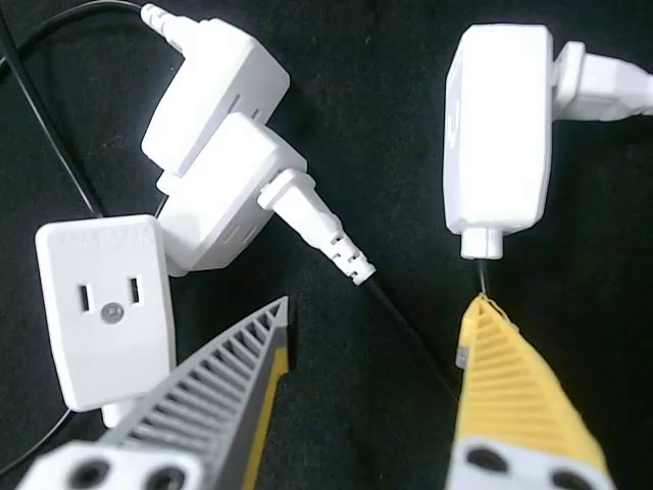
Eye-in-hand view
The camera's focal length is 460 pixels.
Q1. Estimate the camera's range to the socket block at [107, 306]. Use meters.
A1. around 0.120 m

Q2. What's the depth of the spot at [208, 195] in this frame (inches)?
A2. around 5.3 in

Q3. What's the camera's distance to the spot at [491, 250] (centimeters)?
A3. around 11.0 cm

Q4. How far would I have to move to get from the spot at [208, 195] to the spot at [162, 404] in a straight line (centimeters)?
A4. around 6.5 cm

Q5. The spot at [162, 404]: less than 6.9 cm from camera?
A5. no

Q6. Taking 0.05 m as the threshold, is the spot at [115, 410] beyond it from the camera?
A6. yes

